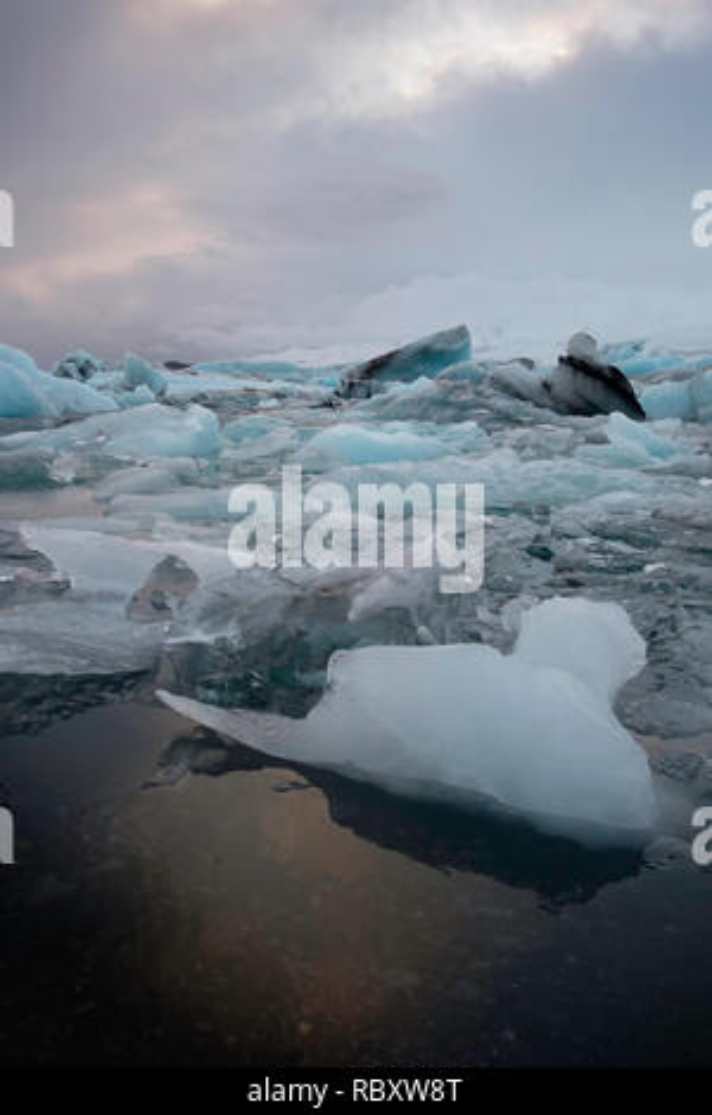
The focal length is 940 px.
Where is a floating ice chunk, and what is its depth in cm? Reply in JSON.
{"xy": [482, 724], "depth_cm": 193.5}
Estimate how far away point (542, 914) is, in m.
1.589
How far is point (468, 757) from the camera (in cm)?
189.9
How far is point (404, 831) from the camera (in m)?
1.777
